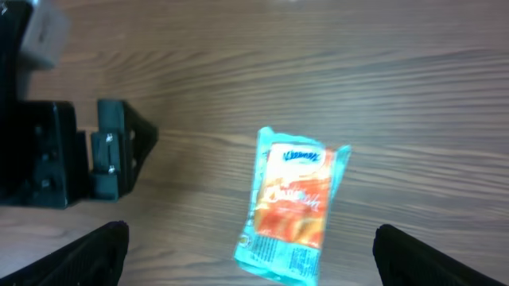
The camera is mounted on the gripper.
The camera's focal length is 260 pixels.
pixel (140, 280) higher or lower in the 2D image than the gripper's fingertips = Lower.
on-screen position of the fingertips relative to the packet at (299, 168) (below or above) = Below.
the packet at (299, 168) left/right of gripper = Right.
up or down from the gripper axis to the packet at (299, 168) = Down.
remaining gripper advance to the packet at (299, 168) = 102 millimetres.
